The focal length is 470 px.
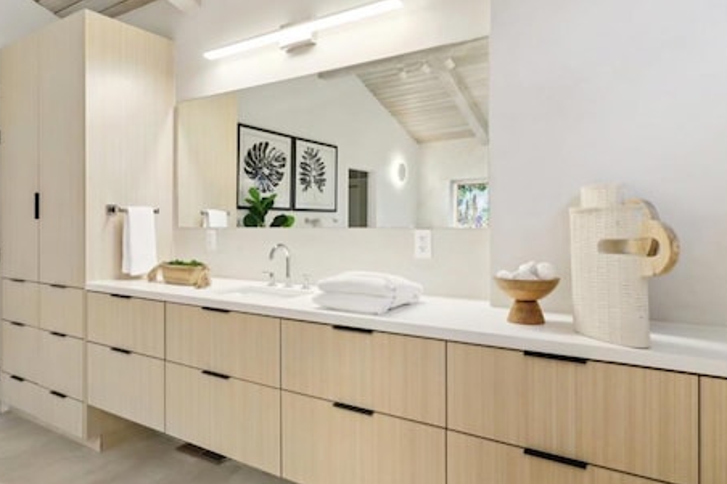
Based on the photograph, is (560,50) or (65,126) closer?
(560,50)

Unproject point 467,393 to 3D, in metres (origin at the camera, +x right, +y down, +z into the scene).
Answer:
(0.30, 0.45, 1.42)

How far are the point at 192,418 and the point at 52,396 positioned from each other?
1.23m

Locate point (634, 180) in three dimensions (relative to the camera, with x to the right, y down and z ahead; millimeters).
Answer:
(895, -204, 1618)

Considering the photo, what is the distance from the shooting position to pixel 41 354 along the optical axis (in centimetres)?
275

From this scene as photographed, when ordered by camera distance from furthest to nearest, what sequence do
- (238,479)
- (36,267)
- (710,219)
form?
(36,267) > (238,479) > (710,219)

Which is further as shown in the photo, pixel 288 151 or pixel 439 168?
pixel 288 151

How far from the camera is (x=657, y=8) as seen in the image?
1571 millimetres

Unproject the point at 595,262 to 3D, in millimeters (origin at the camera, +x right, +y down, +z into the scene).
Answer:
(659, 59, 1387)

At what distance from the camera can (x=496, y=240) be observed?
1859 millimetres

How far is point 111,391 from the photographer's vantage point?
2402mm

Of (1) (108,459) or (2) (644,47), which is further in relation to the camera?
(1) (108,459)

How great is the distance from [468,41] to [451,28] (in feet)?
0.34

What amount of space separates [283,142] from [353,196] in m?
0.56

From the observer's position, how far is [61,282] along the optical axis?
263 cm

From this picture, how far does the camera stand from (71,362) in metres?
2.59

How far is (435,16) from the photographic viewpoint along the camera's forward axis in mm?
2090

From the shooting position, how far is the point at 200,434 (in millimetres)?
2055

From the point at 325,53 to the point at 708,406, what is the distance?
2.09 meters

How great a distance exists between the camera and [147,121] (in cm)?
285

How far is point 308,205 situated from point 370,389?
3.96 feet

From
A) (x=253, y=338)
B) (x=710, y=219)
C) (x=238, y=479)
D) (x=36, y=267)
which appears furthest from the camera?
(x=36, y=267)

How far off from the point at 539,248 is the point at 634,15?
2.73ft
